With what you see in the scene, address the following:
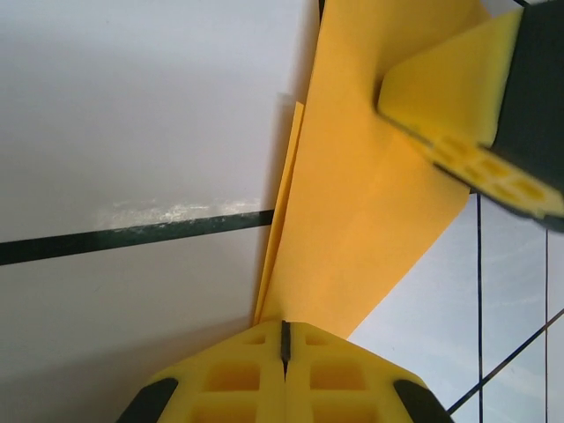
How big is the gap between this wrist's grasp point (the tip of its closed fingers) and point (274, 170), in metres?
0.046

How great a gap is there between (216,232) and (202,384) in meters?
0.034

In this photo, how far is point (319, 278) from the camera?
0.105 metres

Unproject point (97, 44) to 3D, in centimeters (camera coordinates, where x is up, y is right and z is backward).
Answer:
(3.3, -3.6, -6.7)

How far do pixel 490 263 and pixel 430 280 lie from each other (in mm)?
57

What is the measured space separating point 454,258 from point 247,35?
128mm

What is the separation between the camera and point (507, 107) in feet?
0.285

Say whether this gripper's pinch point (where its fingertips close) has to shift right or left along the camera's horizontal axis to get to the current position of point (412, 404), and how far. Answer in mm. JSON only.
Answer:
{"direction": "right", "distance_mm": 20}

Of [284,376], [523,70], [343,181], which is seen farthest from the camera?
[343,181]

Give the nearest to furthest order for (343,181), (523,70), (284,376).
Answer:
1. (284,376)
2. (523,70)
3. (343,181)

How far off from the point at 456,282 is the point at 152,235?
0.137m

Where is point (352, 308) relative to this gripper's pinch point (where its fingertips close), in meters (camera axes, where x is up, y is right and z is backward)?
(0.003, 0.022, -0.021)

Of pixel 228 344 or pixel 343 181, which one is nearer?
pixel 228 344

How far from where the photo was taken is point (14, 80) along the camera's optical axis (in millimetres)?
60

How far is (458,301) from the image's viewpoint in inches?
6.26

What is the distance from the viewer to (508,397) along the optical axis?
19.9cm

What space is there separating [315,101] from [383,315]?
78 millimetres

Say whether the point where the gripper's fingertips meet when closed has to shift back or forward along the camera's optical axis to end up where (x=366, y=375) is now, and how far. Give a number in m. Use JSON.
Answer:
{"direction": "back", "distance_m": 0.028}

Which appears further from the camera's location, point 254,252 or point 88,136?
point 254,252

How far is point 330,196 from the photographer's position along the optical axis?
107mm

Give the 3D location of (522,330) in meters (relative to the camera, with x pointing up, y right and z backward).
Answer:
(-0.071, 0.146, -0.209)

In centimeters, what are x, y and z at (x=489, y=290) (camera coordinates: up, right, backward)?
(-4.0, 10.8, -17.8)

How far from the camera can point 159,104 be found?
75mm

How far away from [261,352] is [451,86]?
0.085 m

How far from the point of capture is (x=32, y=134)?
6.2cm

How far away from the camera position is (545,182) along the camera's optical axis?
91 millimetres

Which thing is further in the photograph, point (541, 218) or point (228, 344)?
point (541, 218)
